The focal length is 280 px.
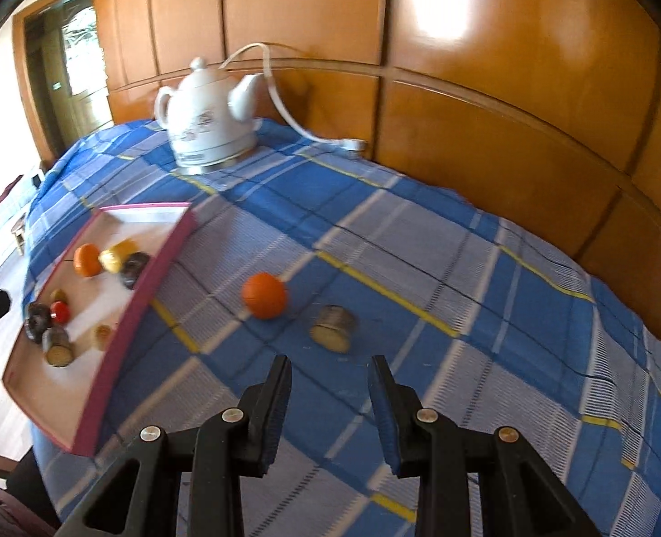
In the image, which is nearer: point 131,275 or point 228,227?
point 131,275

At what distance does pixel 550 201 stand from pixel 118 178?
2.479 feet

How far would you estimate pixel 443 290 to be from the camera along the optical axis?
0.267m

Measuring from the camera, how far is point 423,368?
214mm

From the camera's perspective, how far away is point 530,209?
0.335 m

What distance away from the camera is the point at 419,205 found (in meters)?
0.359

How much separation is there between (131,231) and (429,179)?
0.458 meters

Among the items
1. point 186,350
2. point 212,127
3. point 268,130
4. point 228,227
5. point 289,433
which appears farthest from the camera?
point 268,130

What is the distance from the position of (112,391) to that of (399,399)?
0.807 feet

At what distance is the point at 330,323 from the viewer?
0.687 ft

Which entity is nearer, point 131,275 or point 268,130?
point 131,275

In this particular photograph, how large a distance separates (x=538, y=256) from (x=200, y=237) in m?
0.444

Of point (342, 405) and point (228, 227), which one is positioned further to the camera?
point (228, 227)

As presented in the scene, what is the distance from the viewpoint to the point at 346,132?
0.456 meters

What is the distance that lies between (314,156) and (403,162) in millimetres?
148

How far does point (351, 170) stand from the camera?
41.2 centimetres

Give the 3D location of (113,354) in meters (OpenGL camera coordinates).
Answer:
(-0.191, -0.071, -0.181)

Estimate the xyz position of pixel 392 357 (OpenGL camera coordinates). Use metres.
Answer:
(0.052, -0.074, -0.222)

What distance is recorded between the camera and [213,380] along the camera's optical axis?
199 millimetres

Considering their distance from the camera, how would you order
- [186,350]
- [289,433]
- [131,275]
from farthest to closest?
[131,275] > [186,350] > [289,433]

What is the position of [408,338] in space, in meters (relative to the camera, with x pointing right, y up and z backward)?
(0.069, -0.061, -0.233)

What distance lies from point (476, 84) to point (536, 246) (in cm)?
24.2

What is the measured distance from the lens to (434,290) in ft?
0.879
